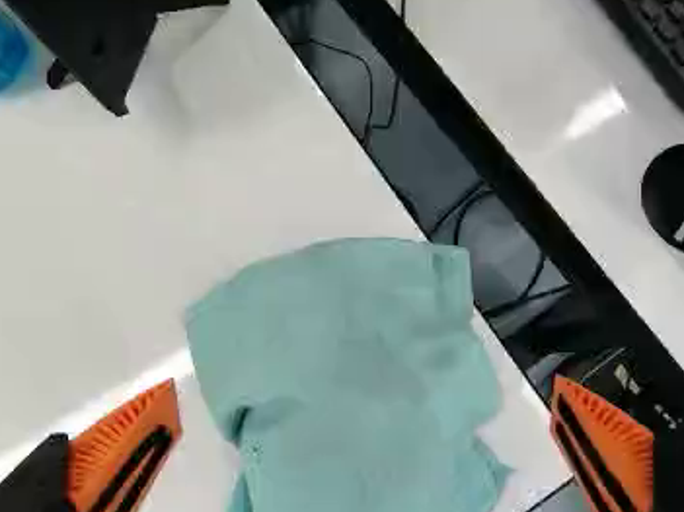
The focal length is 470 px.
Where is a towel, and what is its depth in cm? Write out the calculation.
Location: (347, 376)
Edge pixels: (238, 449), (499, 396)
Size in the image = √((499 - 238)² + (449 - 396)²) = 266 px
Real size ≈ 17.0 cm
Depth = focal length · real size / size in the image = 470 · 17.0 / 266 = 30.0 cm
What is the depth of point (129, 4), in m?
0.285
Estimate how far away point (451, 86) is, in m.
0.365
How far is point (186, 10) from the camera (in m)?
0.377
